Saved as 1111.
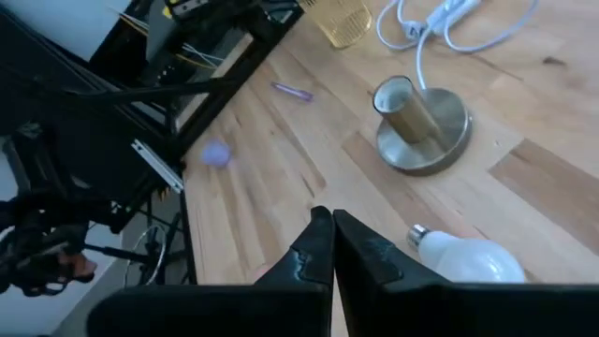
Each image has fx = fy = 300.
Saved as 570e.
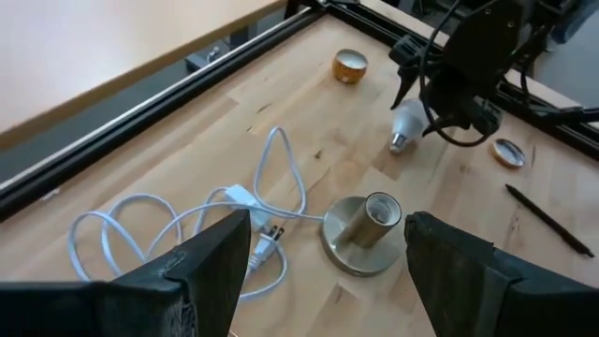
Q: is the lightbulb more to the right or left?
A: right
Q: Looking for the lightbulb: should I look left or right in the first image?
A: right
